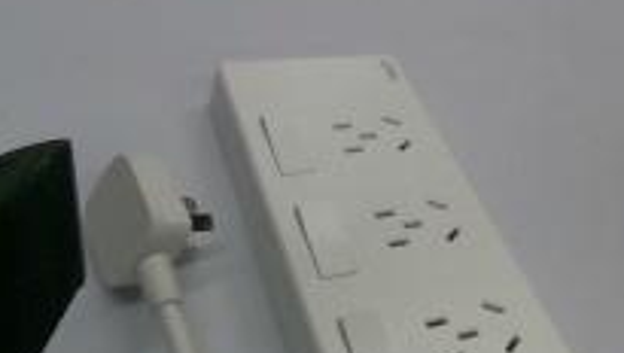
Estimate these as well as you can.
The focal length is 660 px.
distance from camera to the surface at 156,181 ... 218 mm
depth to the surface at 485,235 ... 252 mm
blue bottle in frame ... 0
